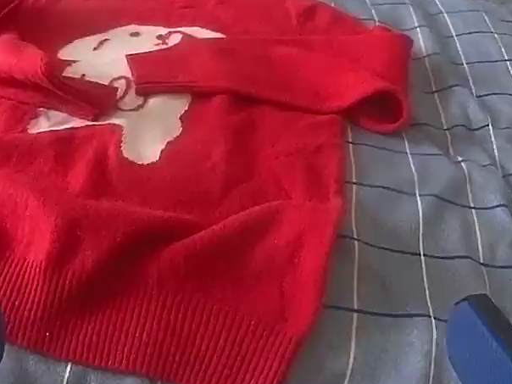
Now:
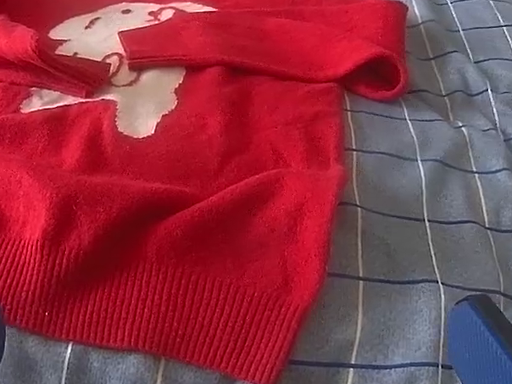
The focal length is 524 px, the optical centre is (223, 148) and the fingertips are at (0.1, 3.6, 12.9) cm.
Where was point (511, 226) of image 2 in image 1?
[505, 262]
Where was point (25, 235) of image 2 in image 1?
[29, 256]
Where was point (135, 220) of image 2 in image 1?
[137, 246]
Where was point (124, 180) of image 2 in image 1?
[128, 205]
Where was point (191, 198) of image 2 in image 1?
[193, 226]
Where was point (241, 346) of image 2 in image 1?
[236, 372]
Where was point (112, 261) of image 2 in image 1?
[113, 285]
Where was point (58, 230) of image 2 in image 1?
[61, 253]
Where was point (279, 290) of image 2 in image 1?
[275, 319]
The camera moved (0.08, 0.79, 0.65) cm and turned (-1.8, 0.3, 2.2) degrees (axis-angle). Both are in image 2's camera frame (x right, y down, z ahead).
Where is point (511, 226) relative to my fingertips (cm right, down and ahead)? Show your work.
Same point in image 1: (505, 262)
Lens distortion: too large to triangulate
Depth ≈ 30.7 cm
Right of the camera ≈ 19.1 cm
Down from the camera ≈ 5.2 cm
Offset = (right, down, depth) - fingertips = (19.1, 5.2, 30.7) - (0.1, 3.6, 12.9) = (19.0, 1.6, 17.8) cm
Would the fingertips close on that exact spot? no
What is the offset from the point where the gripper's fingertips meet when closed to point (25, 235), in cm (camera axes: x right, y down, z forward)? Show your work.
Same point in image 1: (29, 256)
Lens distortion: too large to triangulate
Depth ≈ 26.2 cm
Right of the camera ≈ -10.5 cm
Down from the camera ≈ 4.6 cm
Offset = (right, down, depth) - fingertips = (-10.5, 4.6, 26.2) - (0.1, 3.6, 12.9) = (-10.6, 1.0, 13.3) cm
Would the fingertips close on that exact spot? no
